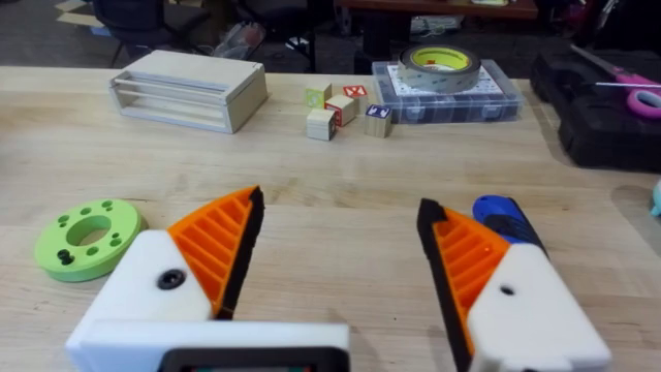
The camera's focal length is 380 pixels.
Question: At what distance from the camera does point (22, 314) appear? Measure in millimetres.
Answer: approx. 307 millimetres

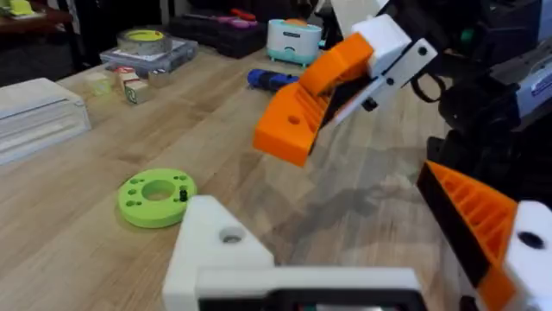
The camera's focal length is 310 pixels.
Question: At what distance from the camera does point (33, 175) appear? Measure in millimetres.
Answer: approx. 399 millimetres

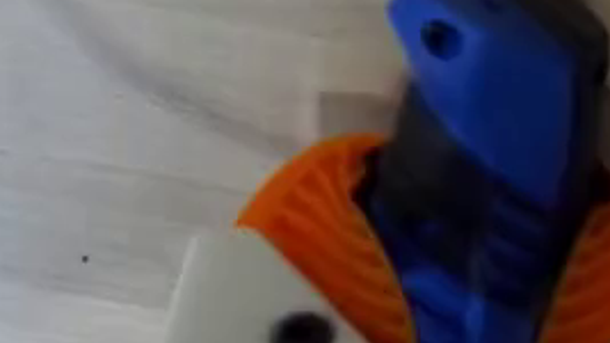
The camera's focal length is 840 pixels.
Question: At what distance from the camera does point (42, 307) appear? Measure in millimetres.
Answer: approx. 257 millimetres

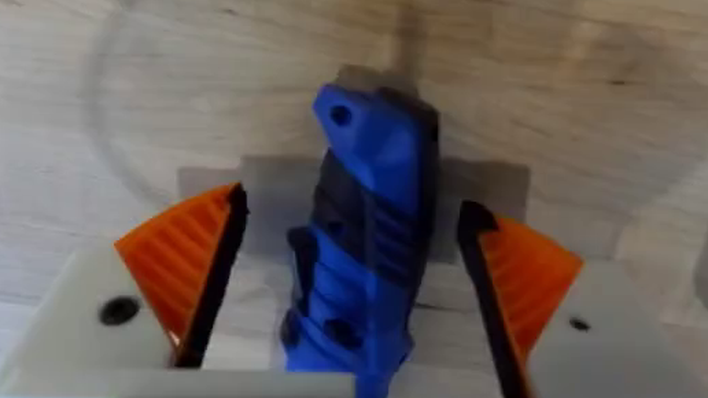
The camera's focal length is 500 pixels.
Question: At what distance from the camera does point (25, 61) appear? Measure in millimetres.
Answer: approx. 188 millimetres

